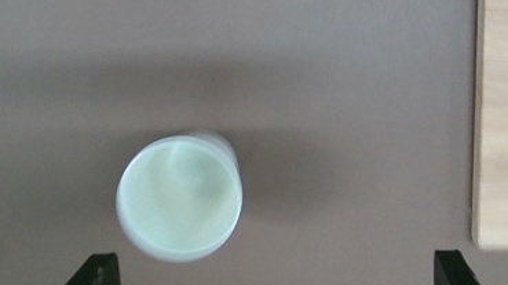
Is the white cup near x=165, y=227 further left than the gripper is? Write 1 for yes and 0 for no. 1
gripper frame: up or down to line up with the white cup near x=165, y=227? down
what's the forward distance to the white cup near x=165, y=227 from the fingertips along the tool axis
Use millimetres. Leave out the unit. 176
